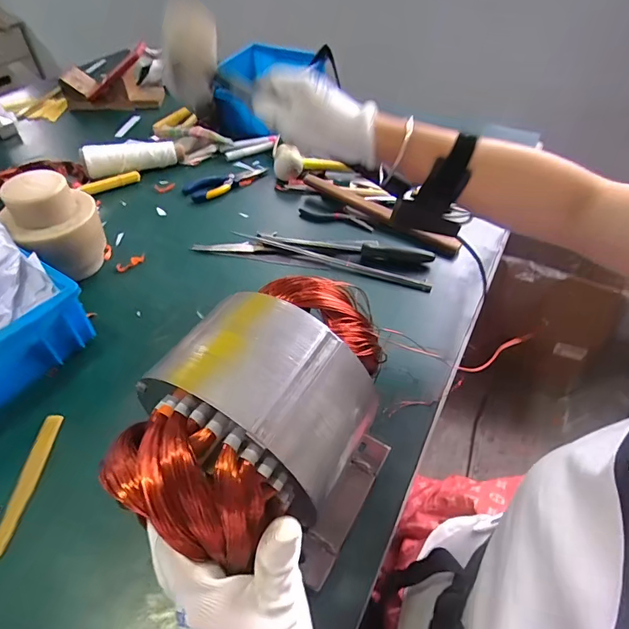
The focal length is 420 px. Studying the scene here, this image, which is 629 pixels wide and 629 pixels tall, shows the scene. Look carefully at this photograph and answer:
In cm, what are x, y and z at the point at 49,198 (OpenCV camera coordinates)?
(-30.9, -13.6, 49.5)

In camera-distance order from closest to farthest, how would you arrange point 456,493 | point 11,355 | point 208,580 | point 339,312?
point 208,580 → point 339,312 → point 11,355 → point 456,493

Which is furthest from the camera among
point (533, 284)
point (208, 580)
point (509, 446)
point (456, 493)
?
point (509, 446)

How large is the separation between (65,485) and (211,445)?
0.241 m

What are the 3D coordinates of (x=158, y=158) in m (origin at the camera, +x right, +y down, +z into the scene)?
(-0.280, -0.281, 0.764)

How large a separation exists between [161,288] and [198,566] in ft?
1.329

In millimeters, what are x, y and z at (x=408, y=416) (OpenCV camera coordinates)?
(99, 107, 448)

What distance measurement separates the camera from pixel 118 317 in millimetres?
534

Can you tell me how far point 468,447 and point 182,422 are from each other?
45.83 inches

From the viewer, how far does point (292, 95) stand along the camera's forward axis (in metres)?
0.406

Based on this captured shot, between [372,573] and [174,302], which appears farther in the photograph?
[174,302]

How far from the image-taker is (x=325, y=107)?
404 millimetres

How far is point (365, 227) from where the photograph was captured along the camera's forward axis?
0.675 metres

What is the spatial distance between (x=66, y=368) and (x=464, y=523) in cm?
48.3

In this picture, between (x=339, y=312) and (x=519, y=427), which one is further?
(x=519, y=427)

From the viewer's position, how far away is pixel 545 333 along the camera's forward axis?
1.228 metres

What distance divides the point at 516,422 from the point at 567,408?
17.0 centimetres

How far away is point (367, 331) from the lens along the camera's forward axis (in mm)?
323

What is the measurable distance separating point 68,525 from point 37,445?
8.9 cm

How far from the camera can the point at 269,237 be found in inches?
25.12

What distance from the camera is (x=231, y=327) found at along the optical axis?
10.82 inches

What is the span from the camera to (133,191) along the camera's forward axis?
74.1 centimetres

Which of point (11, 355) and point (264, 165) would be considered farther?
point (264, 165)
